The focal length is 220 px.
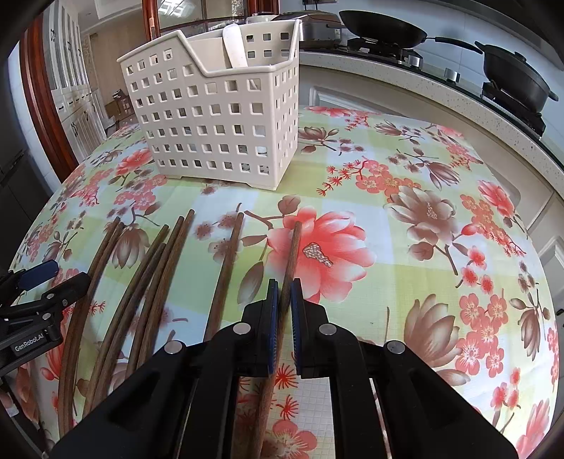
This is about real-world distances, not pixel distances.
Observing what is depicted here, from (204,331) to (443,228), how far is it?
20.8cm

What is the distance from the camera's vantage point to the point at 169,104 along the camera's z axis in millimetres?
144

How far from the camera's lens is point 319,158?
0.753ft

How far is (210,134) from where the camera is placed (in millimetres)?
161

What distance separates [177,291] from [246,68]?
0.154m

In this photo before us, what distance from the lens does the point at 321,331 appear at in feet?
0.237

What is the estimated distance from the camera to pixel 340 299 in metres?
0.127

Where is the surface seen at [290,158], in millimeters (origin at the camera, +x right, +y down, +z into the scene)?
(9, -71, 213)

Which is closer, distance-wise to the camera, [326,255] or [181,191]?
[326,255]

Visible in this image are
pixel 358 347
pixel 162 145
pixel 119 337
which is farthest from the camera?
pixel 162 145

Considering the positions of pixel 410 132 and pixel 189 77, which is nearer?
pixel 189 77

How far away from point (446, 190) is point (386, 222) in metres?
0.110

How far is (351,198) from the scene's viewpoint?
0.186 m

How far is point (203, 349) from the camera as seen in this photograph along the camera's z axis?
0.067m

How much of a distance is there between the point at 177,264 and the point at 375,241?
0.486 ft

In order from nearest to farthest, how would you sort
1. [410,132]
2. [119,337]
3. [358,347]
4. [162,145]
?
[358,347] → [119,337] → [162,145] → [410,132]

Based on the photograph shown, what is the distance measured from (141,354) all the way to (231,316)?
2.65 inches

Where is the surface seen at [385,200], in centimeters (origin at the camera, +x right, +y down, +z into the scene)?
(9.5, -2.7, 18.3)

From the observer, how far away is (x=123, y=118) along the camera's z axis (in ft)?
10.451

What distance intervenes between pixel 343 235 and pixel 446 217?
0.113m

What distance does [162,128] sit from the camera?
0.166 meters

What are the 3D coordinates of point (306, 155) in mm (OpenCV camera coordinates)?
(27, -82, 234)

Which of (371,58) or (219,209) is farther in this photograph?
(371,58)
